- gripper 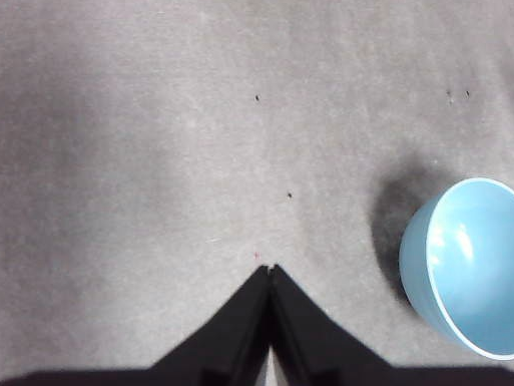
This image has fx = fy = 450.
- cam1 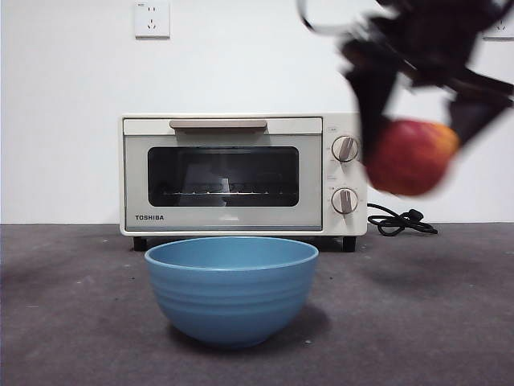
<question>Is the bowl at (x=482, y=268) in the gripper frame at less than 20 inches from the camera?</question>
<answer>yes</answer>
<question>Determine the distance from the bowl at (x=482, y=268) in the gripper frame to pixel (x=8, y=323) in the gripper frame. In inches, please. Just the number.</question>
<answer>13.1</answer>
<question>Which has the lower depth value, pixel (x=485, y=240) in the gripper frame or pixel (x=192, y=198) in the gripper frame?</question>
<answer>pixel (x=192, y=198) in the gripper frame</answer>
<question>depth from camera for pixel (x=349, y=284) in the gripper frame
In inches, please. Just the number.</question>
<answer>12.7</answer>
